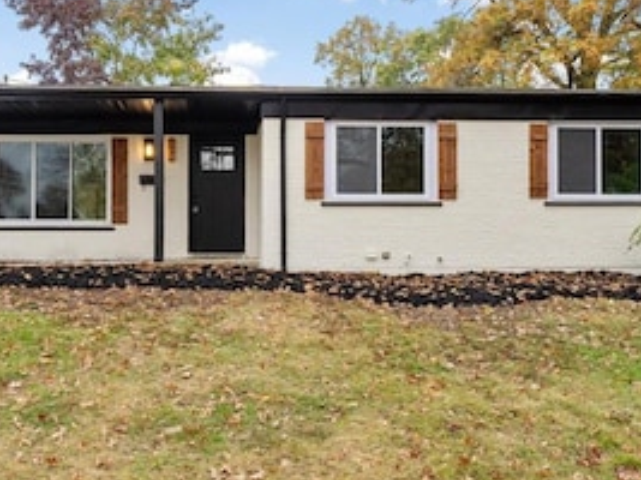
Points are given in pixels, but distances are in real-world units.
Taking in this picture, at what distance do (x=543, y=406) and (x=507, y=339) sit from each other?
1.59 metres

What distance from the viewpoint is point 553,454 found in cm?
451

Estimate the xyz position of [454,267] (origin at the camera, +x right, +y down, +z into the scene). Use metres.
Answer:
(1.95, 0.43, 10.47)

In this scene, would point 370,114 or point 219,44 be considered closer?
point 370,114

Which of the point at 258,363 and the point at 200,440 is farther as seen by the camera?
the point at 258,363

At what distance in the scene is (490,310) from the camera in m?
7.86

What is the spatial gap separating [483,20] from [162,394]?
13.4 metres

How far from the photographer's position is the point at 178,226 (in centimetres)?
1202

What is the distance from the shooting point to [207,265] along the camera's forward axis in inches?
414

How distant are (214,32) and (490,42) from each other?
10649 mm

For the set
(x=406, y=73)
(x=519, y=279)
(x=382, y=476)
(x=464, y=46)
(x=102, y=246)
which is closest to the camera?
(x=382, y=476)

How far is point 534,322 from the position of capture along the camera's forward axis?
7378 mm

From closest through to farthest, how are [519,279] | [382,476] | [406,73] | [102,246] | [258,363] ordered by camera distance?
[382,476], [258,363], [519,279], [102,246], [406,73]

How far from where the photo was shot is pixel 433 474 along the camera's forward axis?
4.15m

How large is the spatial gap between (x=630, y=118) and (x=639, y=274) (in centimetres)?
228

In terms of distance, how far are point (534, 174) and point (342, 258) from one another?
3.07 metres

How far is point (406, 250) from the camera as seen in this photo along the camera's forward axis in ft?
34.2

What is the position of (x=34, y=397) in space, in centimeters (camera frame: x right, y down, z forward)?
(-211, 116, 493)

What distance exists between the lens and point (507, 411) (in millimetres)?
5137

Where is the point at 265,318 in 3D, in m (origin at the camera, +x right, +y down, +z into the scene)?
(-0.58, 0.81, 7.12)

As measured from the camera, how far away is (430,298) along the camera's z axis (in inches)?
329

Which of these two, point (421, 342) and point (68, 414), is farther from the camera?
point (421, 342)

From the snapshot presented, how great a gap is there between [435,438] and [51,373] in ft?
9.94
